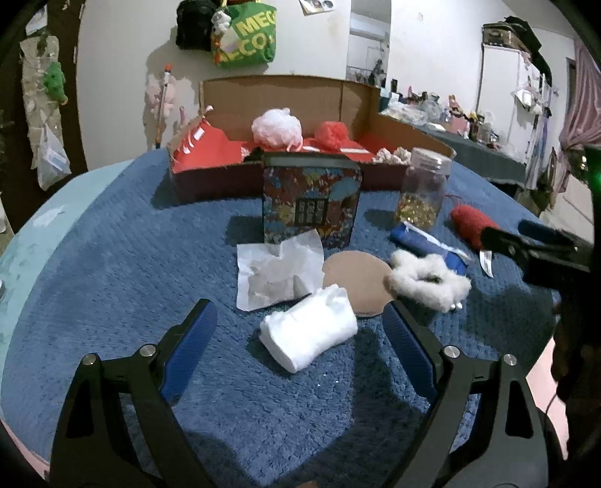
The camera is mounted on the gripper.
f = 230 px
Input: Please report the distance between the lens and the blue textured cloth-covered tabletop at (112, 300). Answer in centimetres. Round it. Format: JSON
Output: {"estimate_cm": 12}
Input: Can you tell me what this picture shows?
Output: Black gripper jaws with blue pads reach toward a rolled white cloth on a round blue table scattered with craft-like items, a clear jar and an open cardboard box, in a cluttered room.
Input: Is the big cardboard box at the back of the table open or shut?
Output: open
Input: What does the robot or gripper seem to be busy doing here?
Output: picking up or placing a rolled white cloth
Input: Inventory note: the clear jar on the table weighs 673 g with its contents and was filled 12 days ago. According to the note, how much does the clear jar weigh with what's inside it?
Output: 673 g
